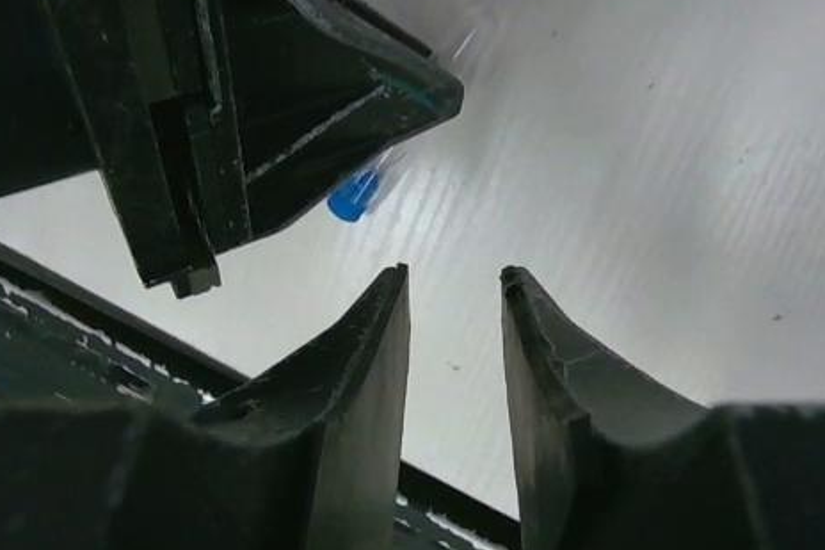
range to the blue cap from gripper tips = 0.10 metres
